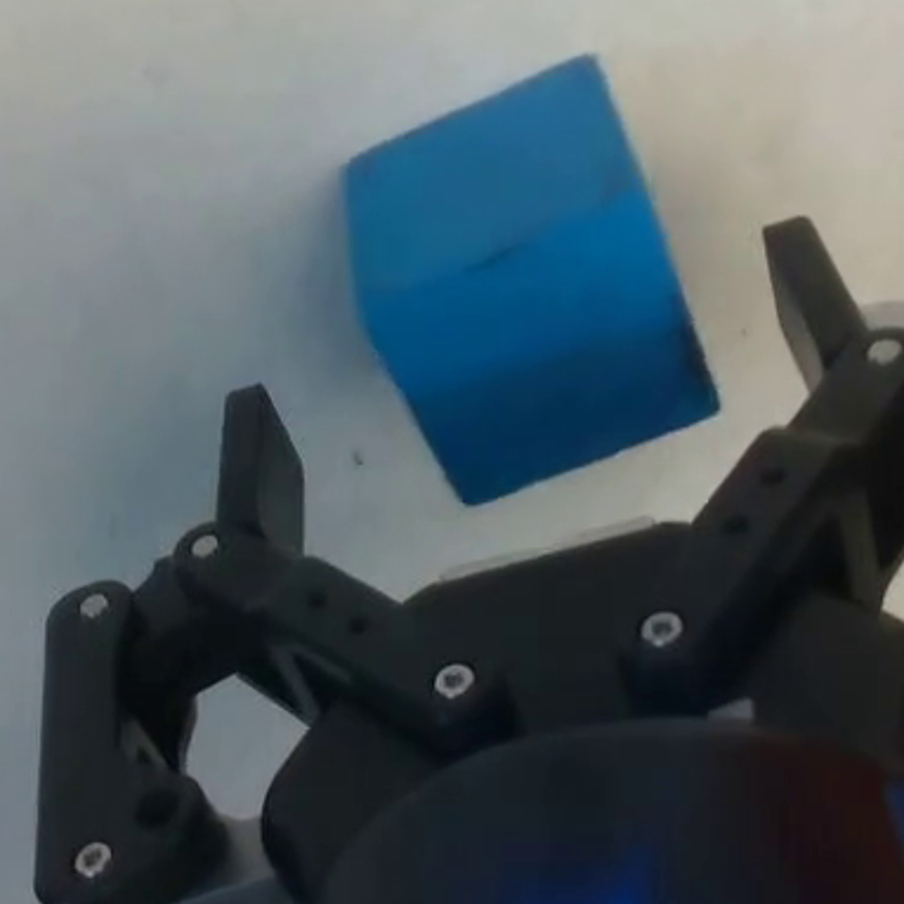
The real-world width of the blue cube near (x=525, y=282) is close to 4.8 cm.
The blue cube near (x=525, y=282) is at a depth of 22.7 cm.
